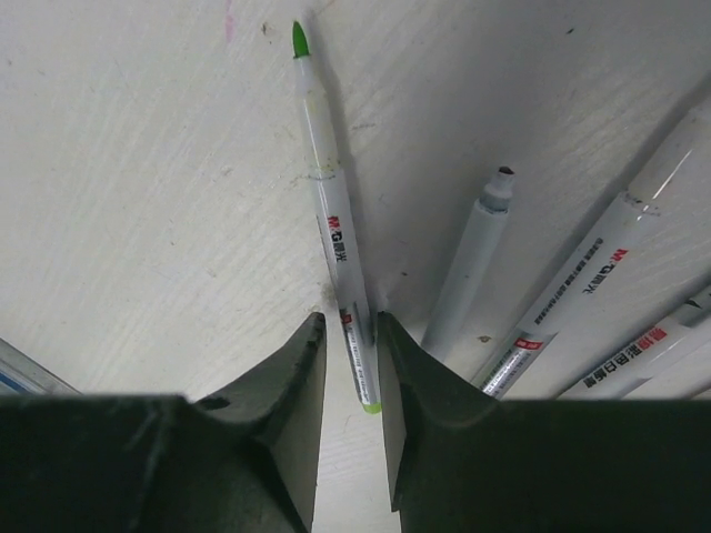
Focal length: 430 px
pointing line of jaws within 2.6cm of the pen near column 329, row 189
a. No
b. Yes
a.
